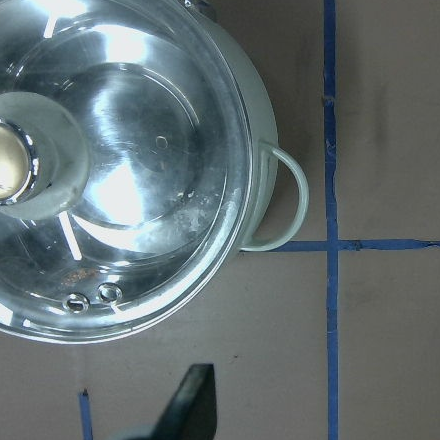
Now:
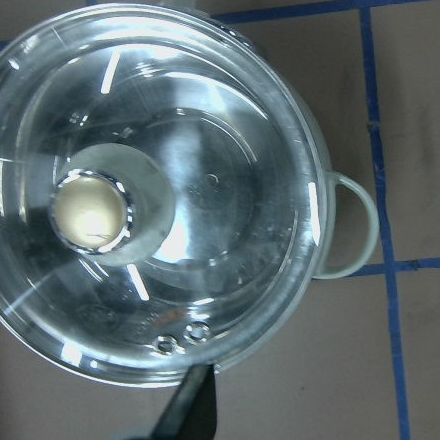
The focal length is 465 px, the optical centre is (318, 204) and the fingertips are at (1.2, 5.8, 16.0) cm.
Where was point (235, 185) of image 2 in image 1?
[178, 147]
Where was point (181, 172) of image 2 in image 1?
[121, 129]
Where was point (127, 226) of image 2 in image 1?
[31, 180]
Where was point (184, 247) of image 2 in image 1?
[118, 205]
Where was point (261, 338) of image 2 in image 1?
[178, 304]
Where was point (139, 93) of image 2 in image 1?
[81, 44]
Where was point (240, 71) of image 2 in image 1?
[176, 29]
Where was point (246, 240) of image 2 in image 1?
[183, 204]
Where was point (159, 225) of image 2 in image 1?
[71, 181]
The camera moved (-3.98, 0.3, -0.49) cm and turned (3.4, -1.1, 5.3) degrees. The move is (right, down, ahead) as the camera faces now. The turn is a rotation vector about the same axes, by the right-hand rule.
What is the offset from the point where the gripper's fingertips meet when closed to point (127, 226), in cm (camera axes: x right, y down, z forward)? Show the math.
In image 1: (31, 180)
Lens distortion: small
With the camera's turn undone = (31, 180) rotated by (-3.4, 1.1, -5.3) degrees = (43, 234)
Disparity in x = 43 - 127 = -84 px
Pixels from centre = 43 - 318 = -275 px
Depth = (focal length * move right - pixels from centre * move ahead) / disparity = (465 * (-3.98) - (-275) * (-0.49)) / (-84) = (-1850.7 - 134.75) / (-84) = -1985.45 / (-84) = 23.6 cm
Right of the camera = (x - centre x) * depth / focal length = (127 - 318) * 23.6 / 465 = -9.7 cm
Down from the camera = (y - centre y) * depth / focal length = (226 - 204) * 23.6 / 465 = 1.1 cm
From the fingertips = (right, down, depth) - fingertips = (-9.7, 1.1, 23.6) - (1.2, 5.8, 16.0) = (-10.9, -4.7, 7.6) cm
If I closed now, would that point be between the fingertips? no
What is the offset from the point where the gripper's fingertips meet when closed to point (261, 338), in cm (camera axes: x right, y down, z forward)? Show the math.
In image 1: (178, 304)
Lens distortion: small
With the camera's turn undone = (178, 304) rotated by (-3.4, 1.1, -5.3) degrees = (197, 345)
Disparity in x = 197 - 261 = -64 px
Pixels from centre = 197 - 318 = -121 px
Depth = (focal length * move right - pixels from centre * move ahead) / disparity = (465 * (-3.98) - (-121) * (-0.49)) / (-64) = (-1850.7 - 59.29) / (-64) = -1909.99 / (-64) = 29.8 cm
Right of the camera = (x - centre x) * depth / focal length = (261 - 318) * 29.8 / 465 = -3.7 cm
Down from the camera = (y - centre y) * depth / focal length = (338 - 204) * 29.8 / 465 = 8.6 cm
From the fingertips = (right, down, depth) - fingertips = (-3.7, 8.6, 29.8) - (1.2, 5.8, 16.0) = (-4.9, 2.8, 13.8) cm
If I closed now, would that point be between the fingertips? no
